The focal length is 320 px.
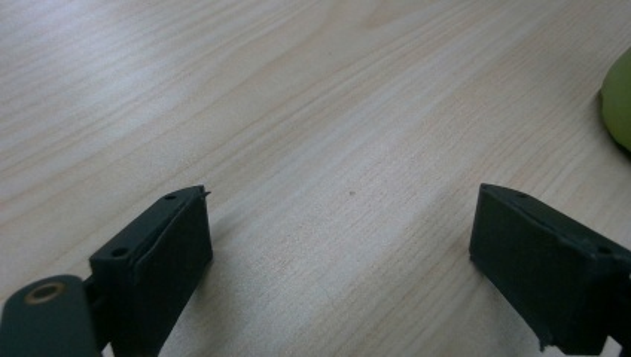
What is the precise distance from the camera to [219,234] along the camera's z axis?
10.5cm

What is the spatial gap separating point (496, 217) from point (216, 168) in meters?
0.090

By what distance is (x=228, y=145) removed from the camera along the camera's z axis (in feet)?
0.399

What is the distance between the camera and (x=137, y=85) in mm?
136

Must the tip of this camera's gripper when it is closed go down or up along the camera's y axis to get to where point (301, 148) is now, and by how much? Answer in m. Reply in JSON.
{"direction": "up", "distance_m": 0.019}

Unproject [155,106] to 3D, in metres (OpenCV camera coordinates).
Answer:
(-0.065, -0.029, 0.130)

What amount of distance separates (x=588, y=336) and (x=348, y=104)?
10.0 cm

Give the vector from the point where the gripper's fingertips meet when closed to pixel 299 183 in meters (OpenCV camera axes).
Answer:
(-0.015, -0.006, 0.001)

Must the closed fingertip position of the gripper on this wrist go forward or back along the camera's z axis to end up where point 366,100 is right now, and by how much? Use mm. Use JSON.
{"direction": "forward", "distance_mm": 19}

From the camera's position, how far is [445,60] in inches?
5.70

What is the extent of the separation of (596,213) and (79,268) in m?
0.170

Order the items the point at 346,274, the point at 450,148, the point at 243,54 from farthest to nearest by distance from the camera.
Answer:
1. the point at 243,54
2. the point at 450,148
3. the point at 346,274

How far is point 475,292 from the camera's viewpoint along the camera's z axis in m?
0.097

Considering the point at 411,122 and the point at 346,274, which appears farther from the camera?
the point at 411,122

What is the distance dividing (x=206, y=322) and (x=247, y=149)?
60 mm

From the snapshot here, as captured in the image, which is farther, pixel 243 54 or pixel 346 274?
pixel 243 54

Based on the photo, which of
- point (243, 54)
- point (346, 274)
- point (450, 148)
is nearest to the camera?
point (346, 274)

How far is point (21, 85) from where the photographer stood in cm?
13.5

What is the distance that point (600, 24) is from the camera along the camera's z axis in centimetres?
15.7

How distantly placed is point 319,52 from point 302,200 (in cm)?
7.4

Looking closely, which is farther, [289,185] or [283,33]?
[283,33]

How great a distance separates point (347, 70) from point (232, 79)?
0.163 ft

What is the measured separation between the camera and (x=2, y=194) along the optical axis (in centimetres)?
11.1

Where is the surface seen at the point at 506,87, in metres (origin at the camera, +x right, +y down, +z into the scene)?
(0.082, -0.039, 0.137)

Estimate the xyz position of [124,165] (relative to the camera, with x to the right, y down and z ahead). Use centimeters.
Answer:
(-7.0, -0.5, 11.7)

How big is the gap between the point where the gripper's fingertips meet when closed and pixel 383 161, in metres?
0.021

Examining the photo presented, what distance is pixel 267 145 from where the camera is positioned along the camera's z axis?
0.122m
